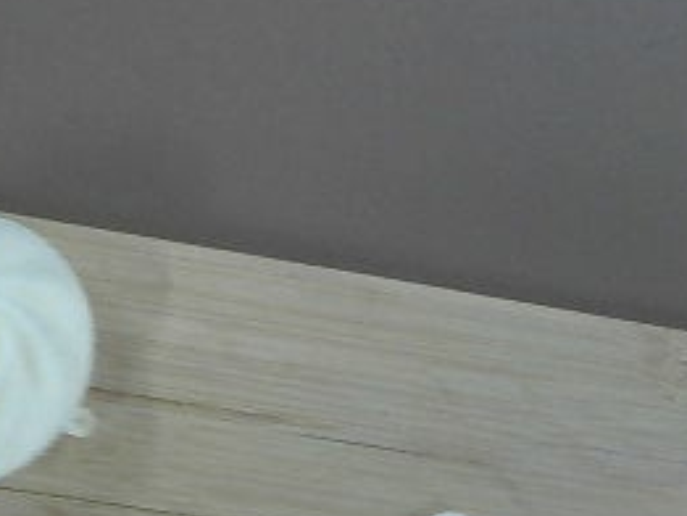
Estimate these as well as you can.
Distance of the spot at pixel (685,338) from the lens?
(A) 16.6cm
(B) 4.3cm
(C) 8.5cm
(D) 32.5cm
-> D
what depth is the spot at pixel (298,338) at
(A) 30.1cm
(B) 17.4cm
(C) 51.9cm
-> A
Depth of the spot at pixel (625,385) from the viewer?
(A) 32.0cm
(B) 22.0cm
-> A
